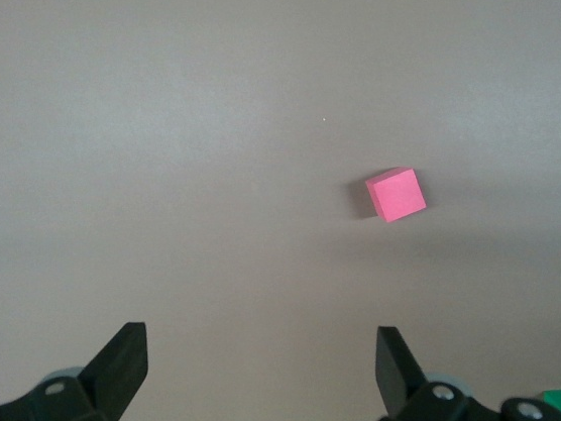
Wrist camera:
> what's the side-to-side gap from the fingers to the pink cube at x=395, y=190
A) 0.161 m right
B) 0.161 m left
A
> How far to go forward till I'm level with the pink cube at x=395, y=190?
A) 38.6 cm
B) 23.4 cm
A
